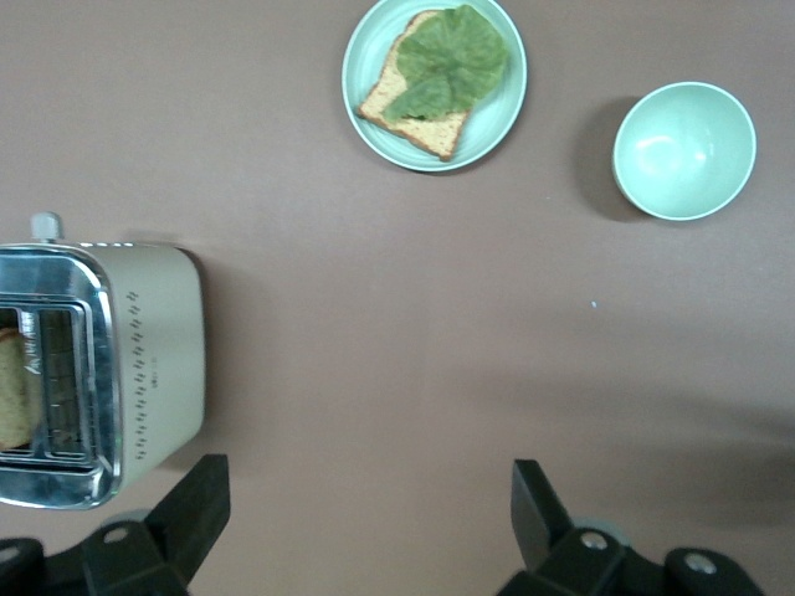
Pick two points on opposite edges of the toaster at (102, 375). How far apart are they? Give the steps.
True span ≈ 25.3 cm
Edges: (102, 242), (102, 503)
Span in the image = 503 - 242 = 261 px
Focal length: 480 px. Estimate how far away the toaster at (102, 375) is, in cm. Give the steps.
Depth = focal length * true span / span in the image = 480 * 25.3 / 261 = 46.5 cm
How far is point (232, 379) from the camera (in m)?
0.606
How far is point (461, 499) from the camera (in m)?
0.598
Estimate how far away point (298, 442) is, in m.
0.609
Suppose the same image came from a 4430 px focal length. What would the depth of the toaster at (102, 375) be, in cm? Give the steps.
Depth = focal length * true span / span in the image = 4430 * 25.3 / 261 = 429.4 cm
